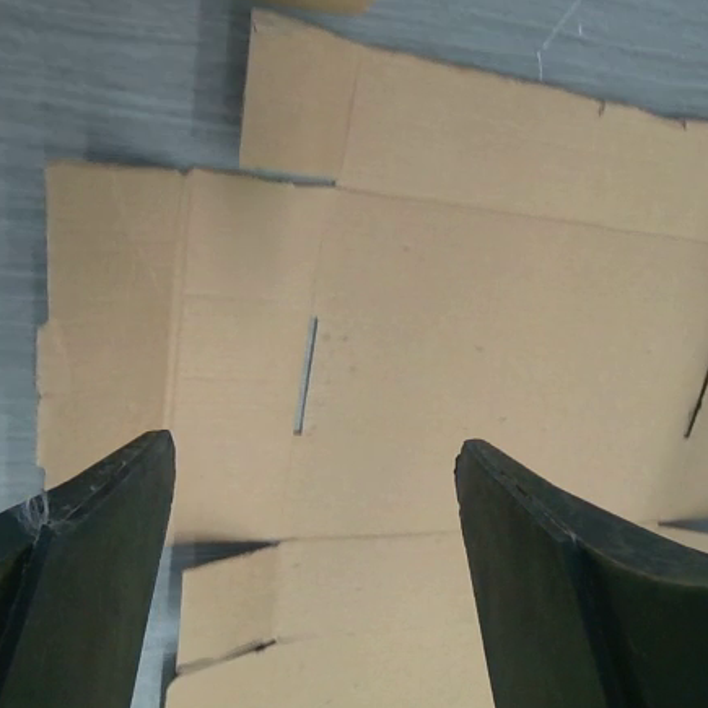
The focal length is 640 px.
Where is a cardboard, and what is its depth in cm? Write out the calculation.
Position in the image: (380, 121)
Edges: (529, 213), (554, 91)
Size in pixels = √((554 - 529)² + (213 - 91)²) = 125 px
Physical size ≈ 5.8 cm
Depth = focal length × physical size / size in pixels = 640 × 5.8 / 125 = 29.7 cm
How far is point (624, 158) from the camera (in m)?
0.323
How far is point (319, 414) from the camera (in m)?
0.317
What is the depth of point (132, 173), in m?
0.258
